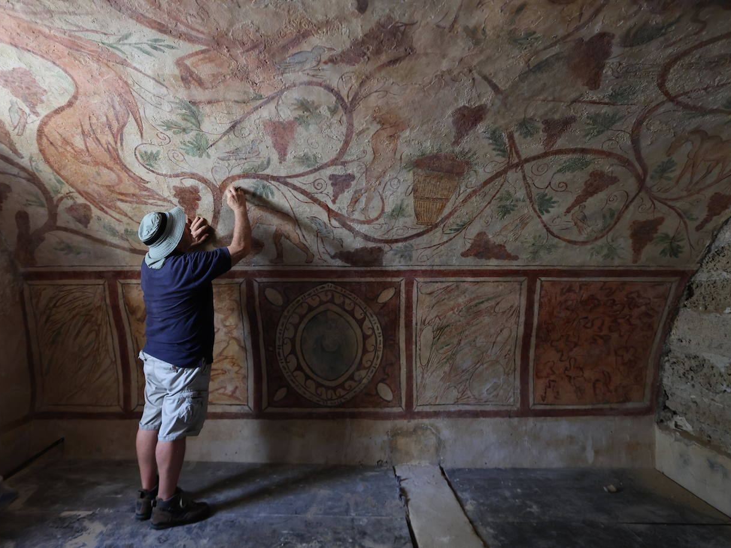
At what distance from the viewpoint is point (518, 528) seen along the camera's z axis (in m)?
2.61

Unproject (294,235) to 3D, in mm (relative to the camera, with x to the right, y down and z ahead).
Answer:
(-496, -268, 2965)

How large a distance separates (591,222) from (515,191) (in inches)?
24.1

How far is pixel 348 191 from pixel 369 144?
0.34 meters

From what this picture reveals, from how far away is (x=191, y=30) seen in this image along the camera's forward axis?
6.75ft

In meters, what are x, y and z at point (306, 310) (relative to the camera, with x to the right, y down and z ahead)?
(-0.44, 0.27, 3.20)

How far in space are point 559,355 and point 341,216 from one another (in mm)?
1990

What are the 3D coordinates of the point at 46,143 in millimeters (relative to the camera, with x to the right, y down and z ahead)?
(-1926, -786, 2536)

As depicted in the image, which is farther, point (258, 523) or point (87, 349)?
point (87, 349)

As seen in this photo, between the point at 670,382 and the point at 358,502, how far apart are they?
252 cm

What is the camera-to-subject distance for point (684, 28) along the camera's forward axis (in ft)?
6.91

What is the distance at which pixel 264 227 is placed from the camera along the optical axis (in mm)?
2932

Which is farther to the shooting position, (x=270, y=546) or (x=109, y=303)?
(x=109, y=303)

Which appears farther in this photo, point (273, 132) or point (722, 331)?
point (722, 331)

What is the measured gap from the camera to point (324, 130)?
248 centimetres

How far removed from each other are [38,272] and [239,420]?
6.08ft

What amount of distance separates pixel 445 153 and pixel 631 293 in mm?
1833

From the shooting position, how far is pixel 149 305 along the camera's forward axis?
265 centimetres

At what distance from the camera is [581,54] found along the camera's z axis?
2189mm

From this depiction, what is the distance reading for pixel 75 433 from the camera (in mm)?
3278

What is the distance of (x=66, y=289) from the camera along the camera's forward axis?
123 inches
